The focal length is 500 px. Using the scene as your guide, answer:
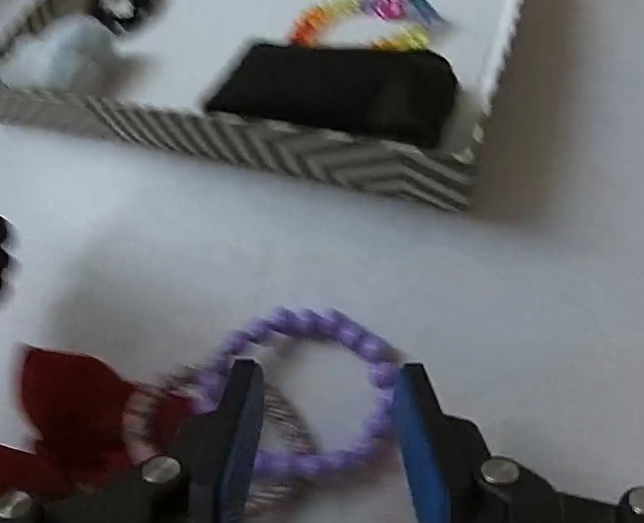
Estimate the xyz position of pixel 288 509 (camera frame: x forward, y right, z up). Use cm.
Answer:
(15.7, -1.2, -8.6)

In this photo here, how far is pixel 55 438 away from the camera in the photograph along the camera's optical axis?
147mm

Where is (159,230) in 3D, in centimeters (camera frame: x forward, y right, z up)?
(21.7, -7.4, 1.4)

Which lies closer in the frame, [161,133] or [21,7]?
[161,133]

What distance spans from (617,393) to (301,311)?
4.75 inches

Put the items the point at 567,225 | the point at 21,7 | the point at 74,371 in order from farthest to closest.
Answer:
the point at 21,7 > the point at 567,225 > the point at 74,371

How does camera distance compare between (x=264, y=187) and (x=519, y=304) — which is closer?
(x=519, y=304)

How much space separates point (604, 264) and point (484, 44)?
0.127 m

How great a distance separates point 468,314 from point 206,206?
121 millimetres

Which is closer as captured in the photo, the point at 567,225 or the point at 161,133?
the point at 567,225

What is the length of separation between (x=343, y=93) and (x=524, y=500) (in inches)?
6.42

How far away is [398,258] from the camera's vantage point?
0.188 metres

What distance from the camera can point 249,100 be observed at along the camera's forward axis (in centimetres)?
20.1

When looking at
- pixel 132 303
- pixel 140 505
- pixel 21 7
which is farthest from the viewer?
pixel 21 7

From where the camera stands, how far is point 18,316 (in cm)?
21.6

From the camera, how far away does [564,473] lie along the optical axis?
0.469 ft

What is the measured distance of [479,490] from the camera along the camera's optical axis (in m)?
0.075

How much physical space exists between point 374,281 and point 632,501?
0.424 ft

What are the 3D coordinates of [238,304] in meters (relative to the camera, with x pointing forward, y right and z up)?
(0.194, -0.033, -0.017)

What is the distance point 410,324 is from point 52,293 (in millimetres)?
168

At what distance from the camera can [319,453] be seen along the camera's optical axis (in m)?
0.162

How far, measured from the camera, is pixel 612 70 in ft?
0.674

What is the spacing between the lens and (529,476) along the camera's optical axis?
0.247 feet
